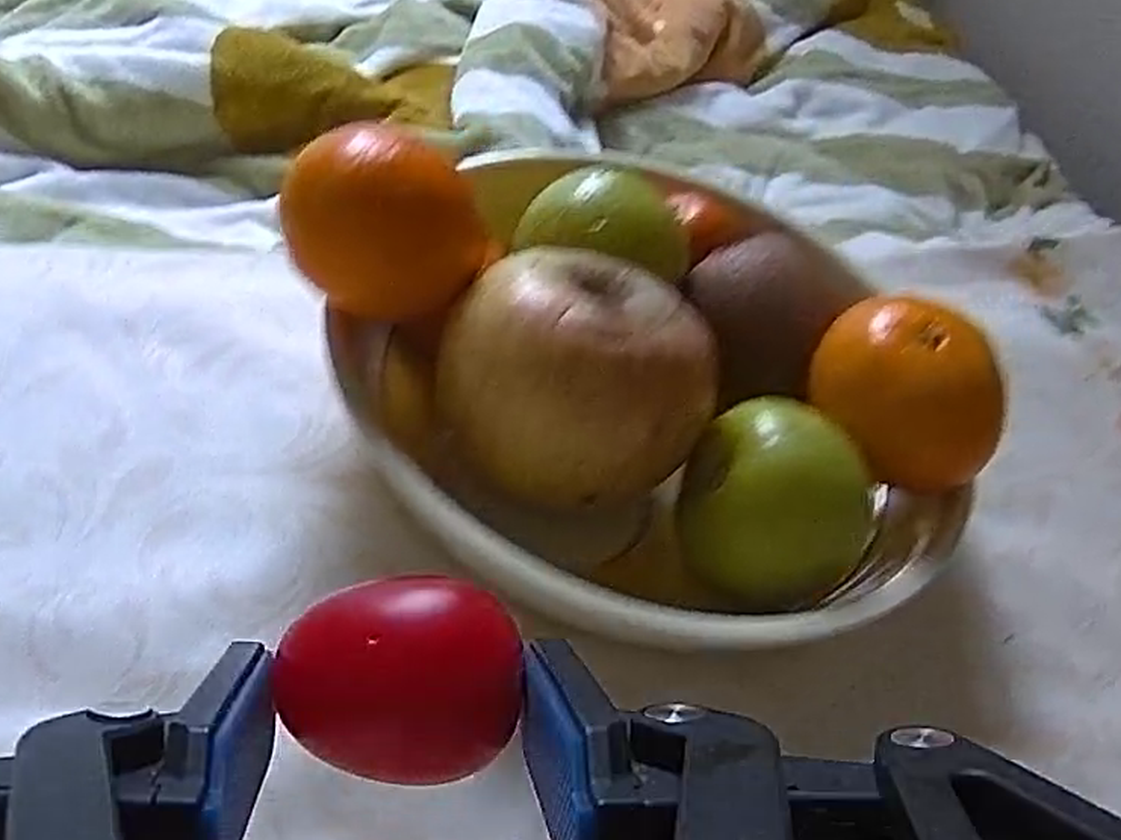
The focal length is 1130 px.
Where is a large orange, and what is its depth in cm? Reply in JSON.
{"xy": [909, 376], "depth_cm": 27.0}
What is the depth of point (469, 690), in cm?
13.4
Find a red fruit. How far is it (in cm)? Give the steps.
Position in the image: (397, 677)
Endpoints: (397, 578), (397, 783)
Size in pixels = 783 - 578 = 205 px
Actual size ≈ 2.6 cm
Distance from the camera = focal length × actual size / size in pixels = 1130 × 2.6 / 205 = 14.3 cm
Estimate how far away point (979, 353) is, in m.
0.273
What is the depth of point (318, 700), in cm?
13.6
